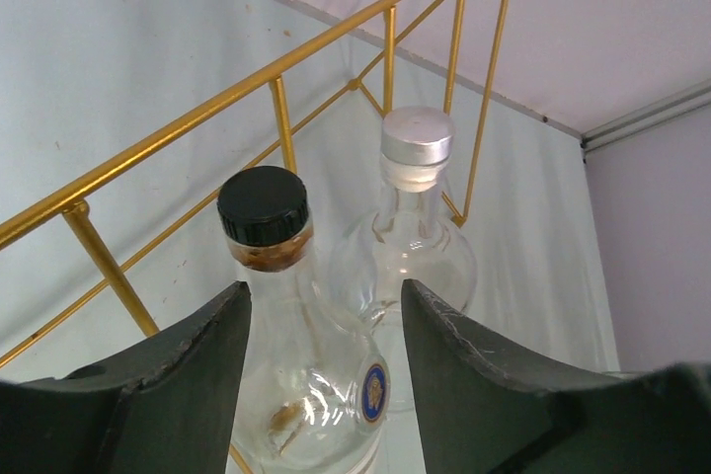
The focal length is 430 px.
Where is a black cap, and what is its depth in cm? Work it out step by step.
Pixel: (263, 201)
Endpoints: (220, 218), (307, 194)
Size in pixels = sqrt((307 - 220)**2 + (218 - 194)**2) = 90 px
True size ~ 2.7 cm
Distance from the camera = focal length * true size / size in pixels = 430 * 2.7 / 90 = 12.9 cm
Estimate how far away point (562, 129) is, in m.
0.709
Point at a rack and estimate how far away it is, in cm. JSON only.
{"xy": [65, 202], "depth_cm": 10.9}
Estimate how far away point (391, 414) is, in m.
0.392
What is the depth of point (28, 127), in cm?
29.2
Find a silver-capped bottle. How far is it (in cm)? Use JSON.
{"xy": [403, 244], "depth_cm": 23.2}
